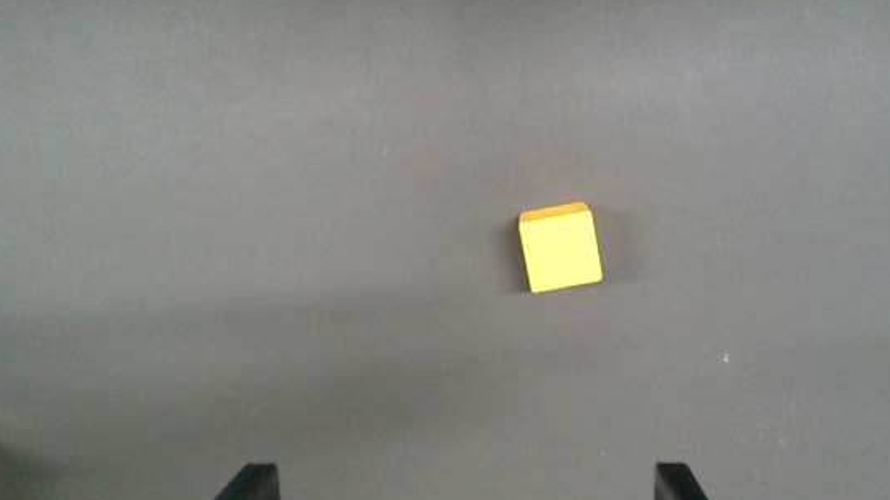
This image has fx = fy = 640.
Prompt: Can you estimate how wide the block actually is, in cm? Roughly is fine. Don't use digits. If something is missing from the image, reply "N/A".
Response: Five centimetres

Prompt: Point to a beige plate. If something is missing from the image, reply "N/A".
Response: N/A

